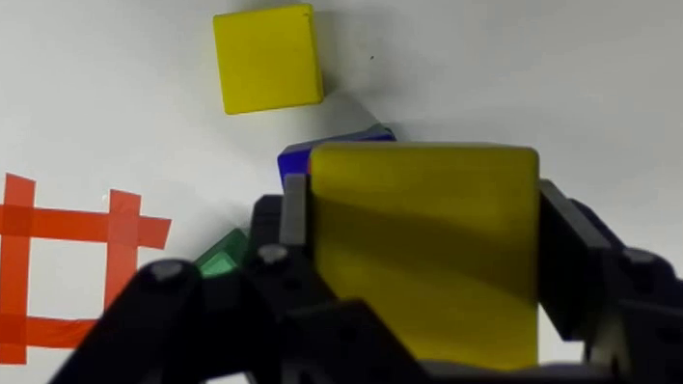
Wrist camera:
The distance from the camera to the yellow cube seen at (x=424, y=256) is 15.7 centimeters.
The distance from the camera to pixel (x=675, y=72) is 36.9 centimeters.
The distance from the camera to pixel (x=507, y=249) is 15.7 centimeters.
The distance from the camera to pixel (x=2, y=308) is 38.5 centimeters.
The distance from the camera to pixel (x=36, y=180) is 37.3 centimeters.
